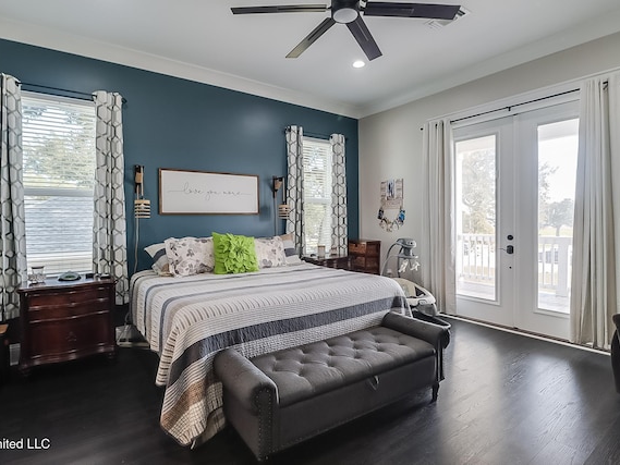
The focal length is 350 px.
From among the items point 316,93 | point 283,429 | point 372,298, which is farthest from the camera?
point 316,93

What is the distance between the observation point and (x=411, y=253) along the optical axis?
4336 mm

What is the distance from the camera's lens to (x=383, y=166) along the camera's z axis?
515cm

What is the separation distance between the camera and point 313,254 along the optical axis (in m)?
4.80

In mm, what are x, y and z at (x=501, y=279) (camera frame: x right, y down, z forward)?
(2147, 525, 3949)

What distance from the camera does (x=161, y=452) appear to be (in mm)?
1827

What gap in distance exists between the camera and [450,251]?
4.25m

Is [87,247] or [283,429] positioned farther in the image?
[87,247]

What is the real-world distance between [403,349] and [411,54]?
3.00 metres

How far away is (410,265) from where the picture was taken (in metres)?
4.68

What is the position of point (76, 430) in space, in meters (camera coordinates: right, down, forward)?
(-1.37, 1.16, 2.01)

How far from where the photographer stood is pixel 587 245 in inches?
124

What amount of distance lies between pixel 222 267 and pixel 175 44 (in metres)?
2.23

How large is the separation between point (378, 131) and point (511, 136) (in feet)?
6.14

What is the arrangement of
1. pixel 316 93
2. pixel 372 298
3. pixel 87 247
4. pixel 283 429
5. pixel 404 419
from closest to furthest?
pixel 283 429 → pixel 404 419 → pixel 372 298 → pixel 87 247 → pixel 316 93

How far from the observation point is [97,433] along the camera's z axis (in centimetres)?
198

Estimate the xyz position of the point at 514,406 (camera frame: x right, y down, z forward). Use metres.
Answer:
(1.33, 1.14, 2.29)

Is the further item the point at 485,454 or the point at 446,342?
the point at 446,342

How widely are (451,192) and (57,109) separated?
4.23m

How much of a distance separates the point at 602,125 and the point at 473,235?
1.61 meters

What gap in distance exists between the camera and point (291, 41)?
3344 millimetres

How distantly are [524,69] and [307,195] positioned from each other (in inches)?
112

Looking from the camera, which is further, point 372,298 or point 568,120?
point 568,120
